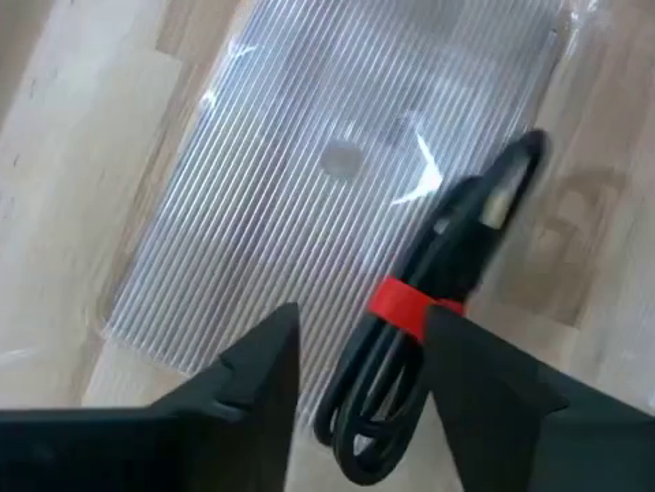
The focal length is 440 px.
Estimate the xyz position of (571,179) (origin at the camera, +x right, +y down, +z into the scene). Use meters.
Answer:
(0.090, -0.025, 0.162)

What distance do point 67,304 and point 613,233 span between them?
199 mm

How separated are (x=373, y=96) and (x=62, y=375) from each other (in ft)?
0.492

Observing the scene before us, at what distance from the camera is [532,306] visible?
0.160 metres

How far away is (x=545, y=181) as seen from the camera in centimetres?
16.2

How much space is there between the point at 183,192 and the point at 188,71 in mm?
44

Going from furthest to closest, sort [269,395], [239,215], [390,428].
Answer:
[239,215]
[390,428]
[269,395]

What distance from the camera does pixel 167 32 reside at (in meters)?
0.158

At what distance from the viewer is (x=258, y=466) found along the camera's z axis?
66 millimetres

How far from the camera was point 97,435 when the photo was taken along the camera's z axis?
0.036 m

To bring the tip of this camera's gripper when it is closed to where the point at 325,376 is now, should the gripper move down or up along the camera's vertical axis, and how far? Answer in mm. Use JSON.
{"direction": "down", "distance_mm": 26}

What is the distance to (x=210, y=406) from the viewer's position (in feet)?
0.198

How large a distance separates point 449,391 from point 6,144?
166mm

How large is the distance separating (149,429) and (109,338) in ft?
0.449

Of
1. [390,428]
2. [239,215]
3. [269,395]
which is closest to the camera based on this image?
[269,395]

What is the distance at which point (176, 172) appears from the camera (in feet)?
0.498

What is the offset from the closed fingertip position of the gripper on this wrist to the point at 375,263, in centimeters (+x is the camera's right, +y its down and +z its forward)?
(0.6, -1.4, 4.6)

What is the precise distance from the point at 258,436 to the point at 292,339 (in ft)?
0.085

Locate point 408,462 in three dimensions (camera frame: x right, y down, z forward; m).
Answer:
(0.029, 0.078, 0.158)

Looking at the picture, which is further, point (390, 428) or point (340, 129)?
point (340, 129)

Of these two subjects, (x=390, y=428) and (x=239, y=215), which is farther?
(x=239, y=215)

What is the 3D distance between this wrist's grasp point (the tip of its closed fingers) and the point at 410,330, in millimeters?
23

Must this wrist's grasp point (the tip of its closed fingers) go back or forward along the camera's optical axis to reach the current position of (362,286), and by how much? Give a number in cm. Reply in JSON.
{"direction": "forward", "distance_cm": 4.6}

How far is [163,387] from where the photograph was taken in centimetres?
15.8

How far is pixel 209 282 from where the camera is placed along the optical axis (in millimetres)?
149

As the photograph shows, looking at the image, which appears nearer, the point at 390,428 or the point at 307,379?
the point at 390,428

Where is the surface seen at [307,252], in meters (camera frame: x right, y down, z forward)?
(-0.007, 0.002, 0.154)
